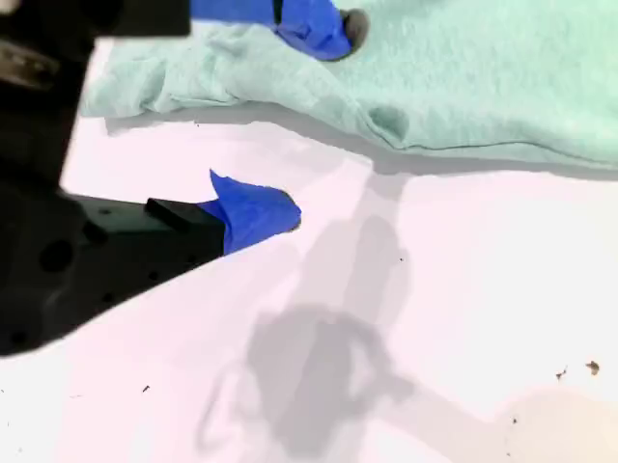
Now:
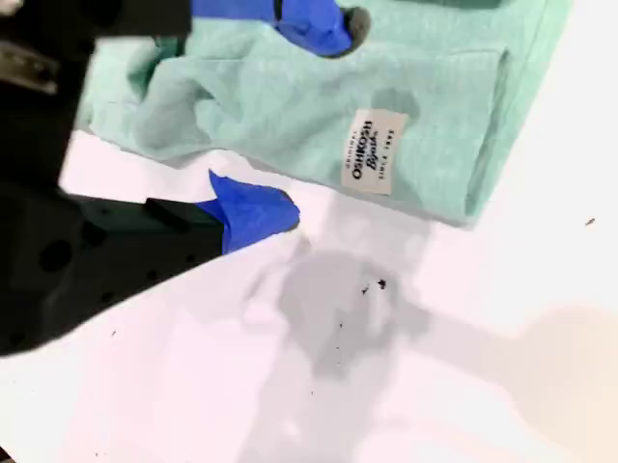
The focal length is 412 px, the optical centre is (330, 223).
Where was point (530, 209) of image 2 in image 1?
out of view
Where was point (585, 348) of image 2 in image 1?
out of view
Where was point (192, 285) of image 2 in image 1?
[296, 359]
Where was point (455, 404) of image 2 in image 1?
out of view
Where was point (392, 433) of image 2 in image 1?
out of view
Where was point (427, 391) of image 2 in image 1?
out of view
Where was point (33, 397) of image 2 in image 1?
out of view
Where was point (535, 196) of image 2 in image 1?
out of view
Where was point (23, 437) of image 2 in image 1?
out of view
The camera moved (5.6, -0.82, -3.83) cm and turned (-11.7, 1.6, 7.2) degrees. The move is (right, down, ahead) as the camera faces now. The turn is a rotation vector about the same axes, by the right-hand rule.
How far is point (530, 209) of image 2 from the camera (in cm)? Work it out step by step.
Same point in image 1: out of view, so can't triangulate
Estimated depth ≈ 13.5 cm
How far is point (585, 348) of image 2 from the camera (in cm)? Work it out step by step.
Same point in image 1: out of view, so can't triangulate
Estimated depth ≈ 12.6 cm
